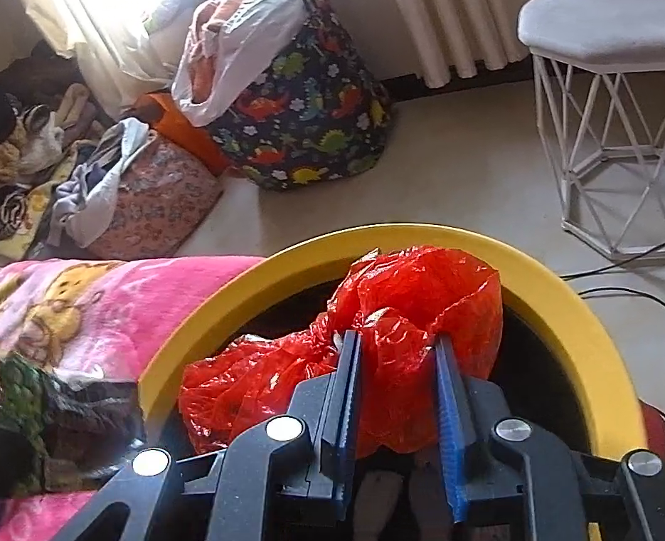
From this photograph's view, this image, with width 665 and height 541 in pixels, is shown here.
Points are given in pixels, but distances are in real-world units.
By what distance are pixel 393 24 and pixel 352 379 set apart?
1.323 m

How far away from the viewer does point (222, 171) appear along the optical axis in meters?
1.710

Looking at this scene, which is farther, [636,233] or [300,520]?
[636,233]

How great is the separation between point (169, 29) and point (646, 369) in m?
1.903

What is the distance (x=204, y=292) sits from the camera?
35.1 centimetres

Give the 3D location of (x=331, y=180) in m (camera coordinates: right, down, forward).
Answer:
(-0.007, -0.274, 1.318)

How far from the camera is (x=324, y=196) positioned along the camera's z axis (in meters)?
1.288

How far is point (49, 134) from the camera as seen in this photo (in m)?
1.485

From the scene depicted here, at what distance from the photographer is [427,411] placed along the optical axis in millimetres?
116

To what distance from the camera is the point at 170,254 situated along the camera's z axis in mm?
1499

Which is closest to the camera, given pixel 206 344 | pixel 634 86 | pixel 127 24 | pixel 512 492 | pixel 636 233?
pixel 512 492

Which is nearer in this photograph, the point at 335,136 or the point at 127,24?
the point at 335,136

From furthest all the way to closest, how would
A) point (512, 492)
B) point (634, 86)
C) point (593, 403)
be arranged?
point (634, 86) → point (593, 403) → point (512, 492)

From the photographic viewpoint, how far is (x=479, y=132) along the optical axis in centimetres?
113.3

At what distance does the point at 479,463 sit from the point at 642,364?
686 millimetres

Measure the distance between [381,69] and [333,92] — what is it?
307 mm

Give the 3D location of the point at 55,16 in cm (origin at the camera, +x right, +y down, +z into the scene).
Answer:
(-134.1, -110.8, 146.3)

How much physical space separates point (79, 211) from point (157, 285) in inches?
45.08

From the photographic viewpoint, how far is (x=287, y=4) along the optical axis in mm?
965

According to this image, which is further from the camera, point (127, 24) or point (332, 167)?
point (127, 24)

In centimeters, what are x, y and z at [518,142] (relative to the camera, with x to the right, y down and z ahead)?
(48.2, -33.6, 103.6)

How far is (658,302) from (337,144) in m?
0.909

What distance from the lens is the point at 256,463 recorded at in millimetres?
74
